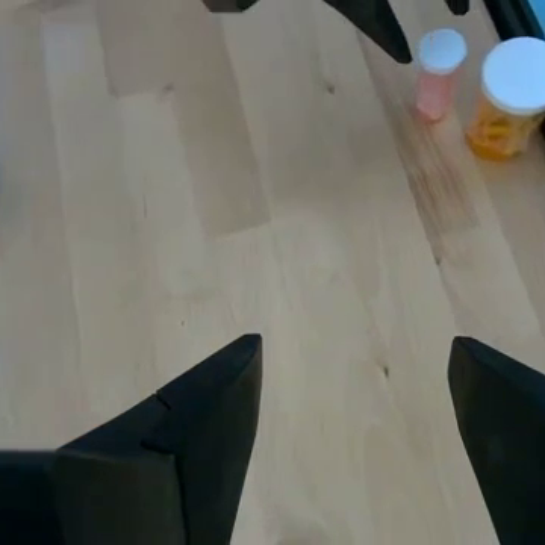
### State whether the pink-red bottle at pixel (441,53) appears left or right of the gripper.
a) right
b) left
a

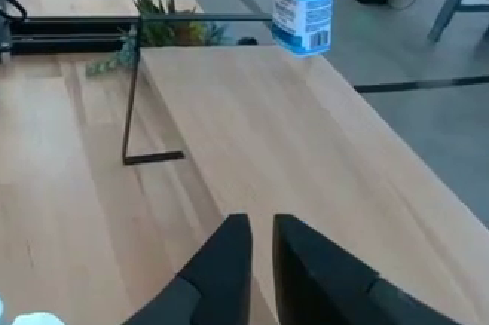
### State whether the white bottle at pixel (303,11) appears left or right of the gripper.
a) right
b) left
a

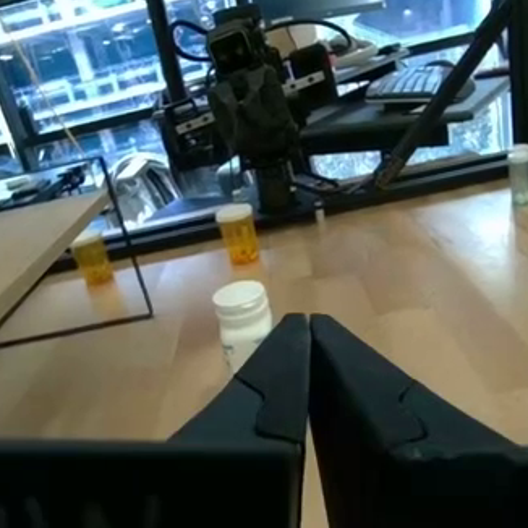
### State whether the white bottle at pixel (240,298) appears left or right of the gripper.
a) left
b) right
a

